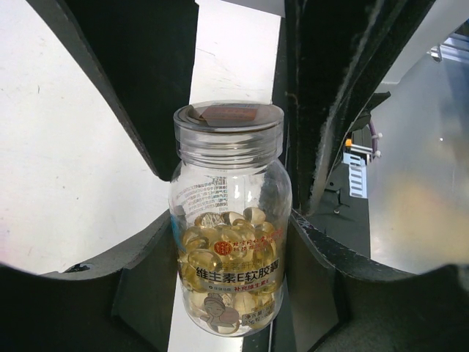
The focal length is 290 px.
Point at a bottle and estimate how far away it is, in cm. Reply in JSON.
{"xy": [230, 193], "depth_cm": 10.4}
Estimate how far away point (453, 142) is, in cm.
51.4
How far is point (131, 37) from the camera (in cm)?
9.1
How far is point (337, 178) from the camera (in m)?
0.44
